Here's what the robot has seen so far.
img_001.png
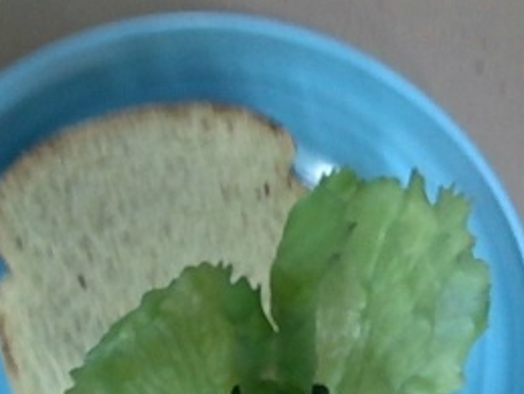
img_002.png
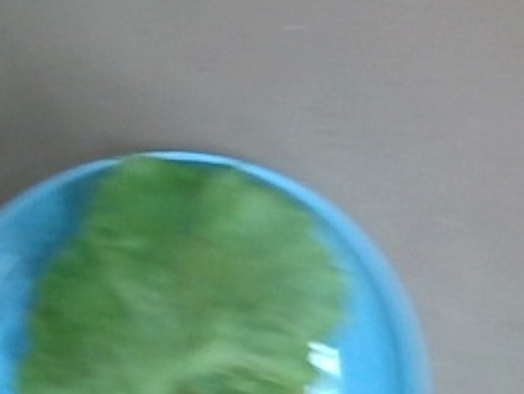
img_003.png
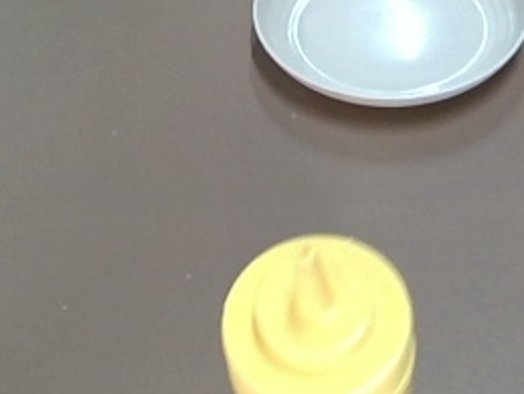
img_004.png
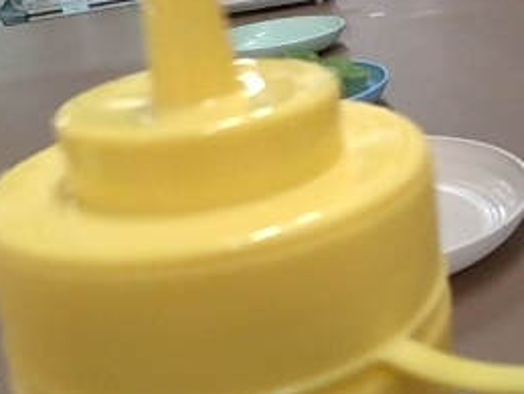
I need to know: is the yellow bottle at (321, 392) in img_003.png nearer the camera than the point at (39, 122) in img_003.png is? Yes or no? Yes
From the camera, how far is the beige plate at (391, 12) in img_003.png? Estimated at 56.7cm.
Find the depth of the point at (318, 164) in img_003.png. Roughly 49.7cm from the viewpoint.
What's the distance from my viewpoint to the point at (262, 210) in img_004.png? It's about 8.5cm away.
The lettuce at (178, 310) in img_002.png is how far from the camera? About 30.2cm.
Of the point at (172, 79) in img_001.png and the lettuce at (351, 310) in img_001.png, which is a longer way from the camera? The farther one is the point at (172, 79) in img_001.png.
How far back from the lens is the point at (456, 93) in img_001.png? Around 24.6cm.
